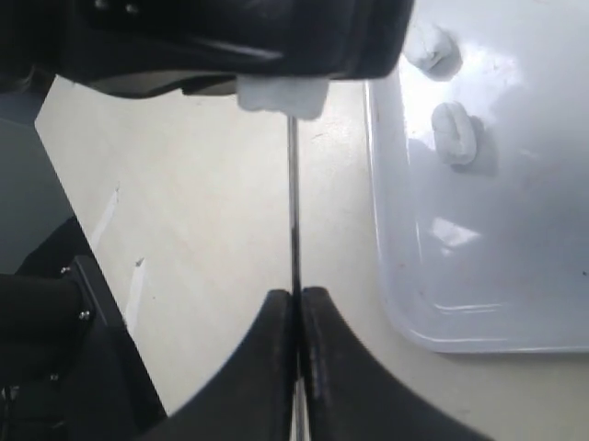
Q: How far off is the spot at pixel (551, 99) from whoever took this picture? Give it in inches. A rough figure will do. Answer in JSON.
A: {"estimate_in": 8}
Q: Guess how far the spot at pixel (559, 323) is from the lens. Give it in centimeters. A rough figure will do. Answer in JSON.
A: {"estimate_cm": 18}
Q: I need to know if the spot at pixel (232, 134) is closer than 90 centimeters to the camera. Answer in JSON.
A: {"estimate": true}
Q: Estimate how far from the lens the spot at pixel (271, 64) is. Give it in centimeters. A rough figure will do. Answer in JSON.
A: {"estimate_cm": 9}
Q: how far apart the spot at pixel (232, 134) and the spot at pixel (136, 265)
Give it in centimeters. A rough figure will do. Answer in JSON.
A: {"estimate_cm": 15}
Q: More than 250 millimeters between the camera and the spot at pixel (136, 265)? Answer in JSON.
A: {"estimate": true}
